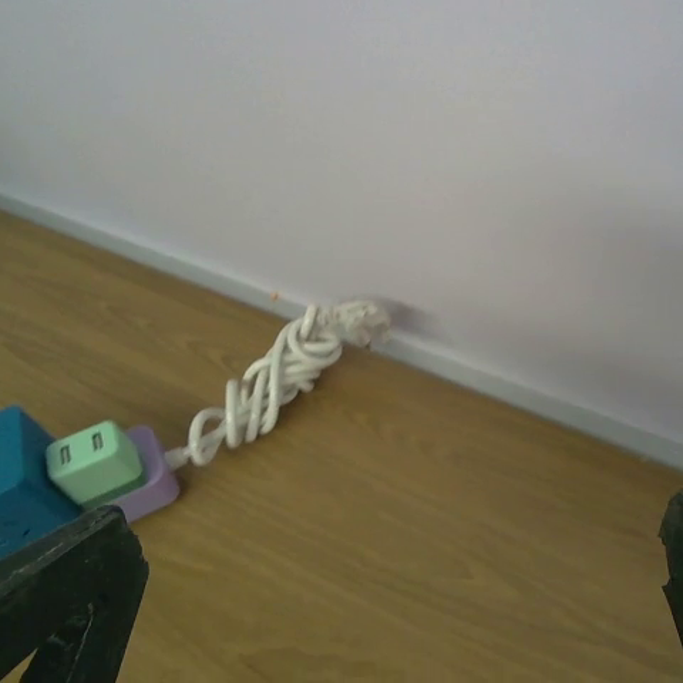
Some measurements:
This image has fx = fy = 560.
Counting the blue socket block at column 2, row 501 and the purple power strip at column 160, row 491, how many lie further left in the image than the purple power strip at column 160, row 491: one or none?
a: none
b: one
=> b
Which direction, right or left, do you sweep the purple power strip at column 160, row 491 to get it closer to the gripper, as the camera sees it?
a: left
b: right
=> b
Would the blue socket block at column 2, row 501 survive a crop that discards everything to the right of the gripper?
a: yes
b: no
=> a
